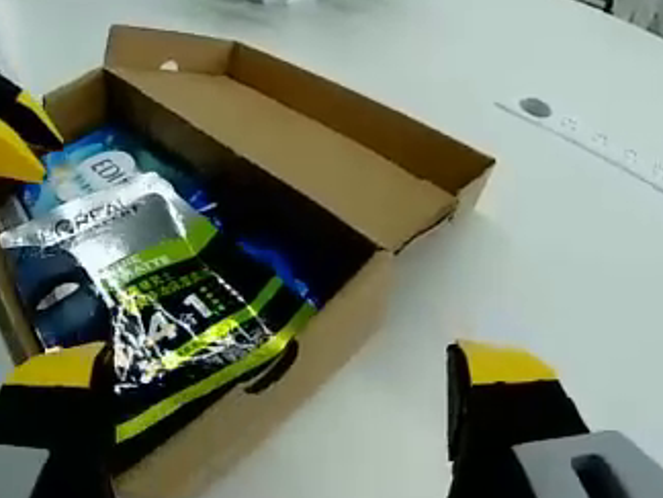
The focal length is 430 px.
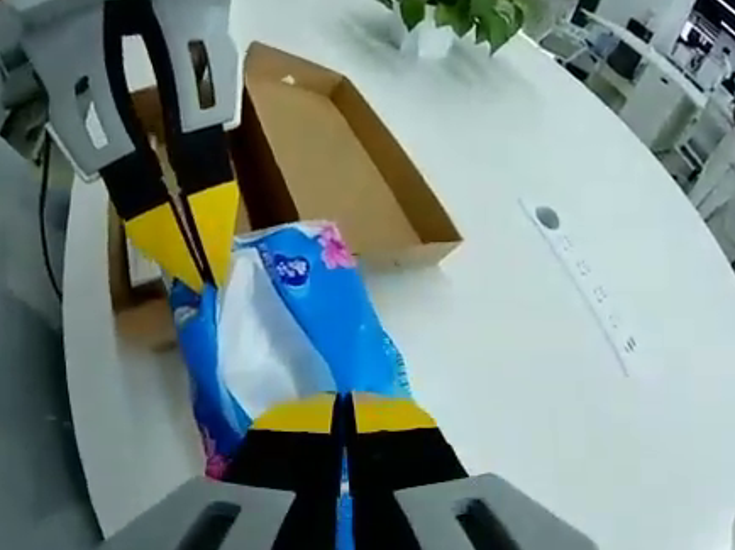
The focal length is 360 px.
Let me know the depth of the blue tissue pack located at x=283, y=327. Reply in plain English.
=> About 5.6 inches from the camera.
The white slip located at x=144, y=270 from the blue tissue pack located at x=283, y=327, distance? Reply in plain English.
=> The distance is about 6.9 inches.
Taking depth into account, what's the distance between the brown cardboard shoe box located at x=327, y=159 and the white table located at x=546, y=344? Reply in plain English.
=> roughly 12.0 inches
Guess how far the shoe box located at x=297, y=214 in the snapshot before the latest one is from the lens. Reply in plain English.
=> 9.0 inches from the camera.
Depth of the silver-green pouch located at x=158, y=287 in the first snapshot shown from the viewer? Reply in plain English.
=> Somewhere near 8.1 inches.
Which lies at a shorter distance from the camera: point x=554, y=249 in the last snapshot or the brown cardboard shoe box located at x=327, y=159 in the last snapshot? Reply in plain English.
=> The brown cardboard shoe box located at x=327, y=159 in the last snapshot.
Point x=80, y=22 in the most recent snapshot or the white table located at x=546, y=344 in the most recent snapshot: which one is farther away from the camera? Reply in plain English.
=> The white table located at x=546, y=344 in the most recent snapshot is further away.
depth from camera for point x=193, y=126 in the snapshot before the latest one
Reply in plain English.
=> About 10.1 inches from the camera.
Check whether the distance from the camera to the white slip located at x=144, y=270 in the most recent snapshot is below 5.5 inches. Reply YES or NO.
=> NO
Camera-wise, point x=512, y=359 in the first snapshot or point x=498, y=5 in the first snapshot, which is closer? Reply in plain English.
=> Point x=512, y=359 in the first snapshot is closer to the camera.
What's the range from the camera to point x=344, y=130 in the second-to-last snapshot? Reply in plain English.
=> Around 14.4 inches.
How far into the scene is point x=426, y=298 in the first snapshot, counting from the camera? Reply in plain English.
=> Looks like 11.3 inches.
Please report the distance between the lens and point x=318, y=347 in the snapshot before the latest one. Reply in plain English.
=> Looks like 7.5 inches.
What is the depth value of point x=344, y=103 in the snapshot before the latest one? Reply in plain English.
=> Maybe 14.2 inches.
